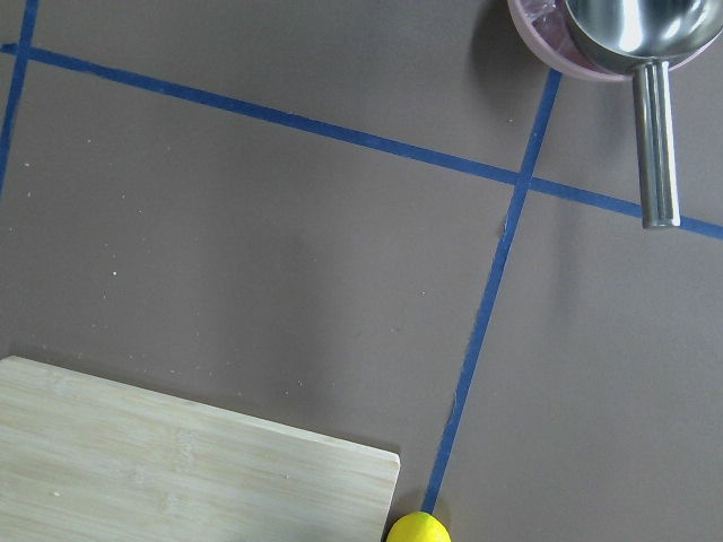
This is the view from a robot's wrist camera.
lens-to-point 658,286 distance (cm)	41.3
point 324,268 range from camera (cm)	41.9
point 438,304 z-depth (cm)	41.9
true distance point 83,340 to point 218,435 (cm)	13.7
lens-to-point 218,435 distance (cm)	42.0
